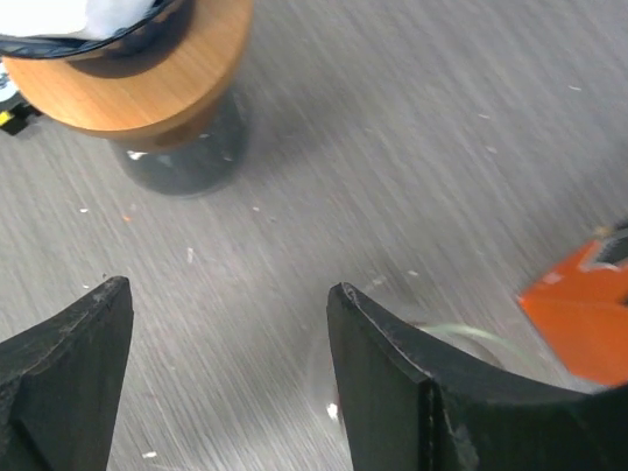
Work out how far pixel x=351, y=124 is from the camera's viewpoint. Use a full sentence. From where the picture was taken, pixel x=351, y=124 is about 32.8 centimetres away.
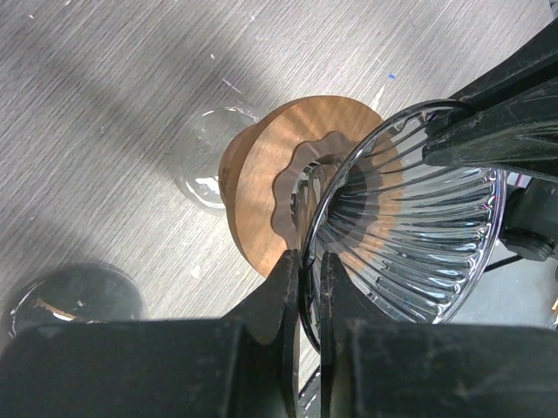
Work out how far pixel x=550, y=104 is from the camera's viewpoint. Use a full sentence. From where the picture was taken, pixel x=550, y=104 is about 9.9 centimetres away.
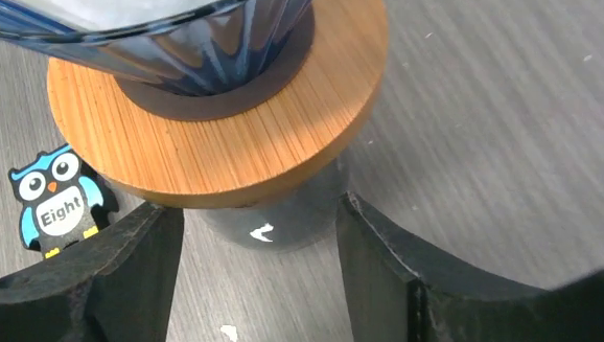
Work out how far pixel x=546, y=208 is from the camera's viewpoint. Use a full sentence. From where the picture was taken, pixel x=546, y=208 is about 24.7 centimetres away.
